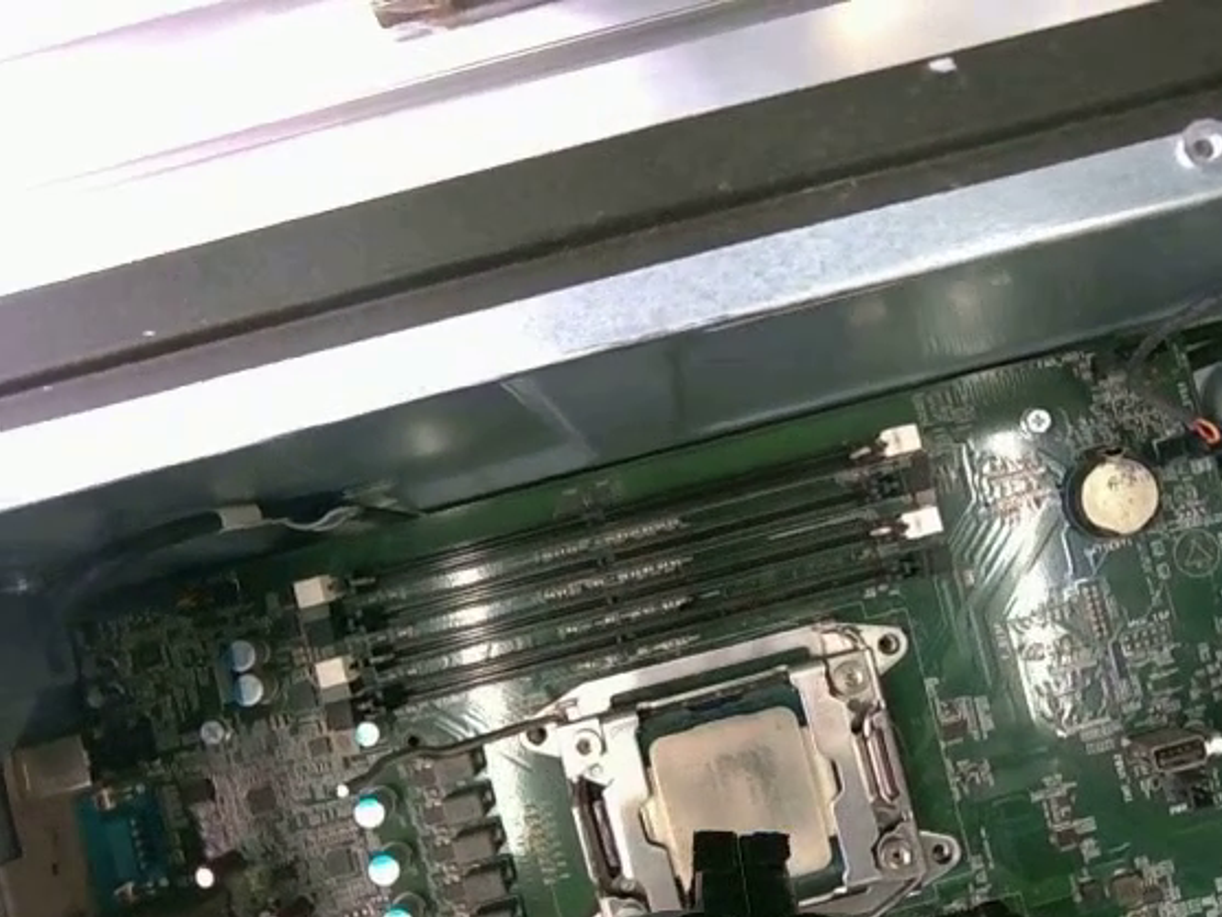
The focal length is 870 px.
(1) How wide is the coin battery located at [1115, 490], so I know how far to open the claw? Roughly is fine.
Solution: I'd estimate 0.02m.
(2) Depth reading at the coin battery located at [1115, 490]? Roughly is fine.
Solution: Maybe 0.22m.
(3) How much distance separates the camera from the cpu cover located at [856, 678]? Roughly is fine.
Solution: Looks like 0.22m.
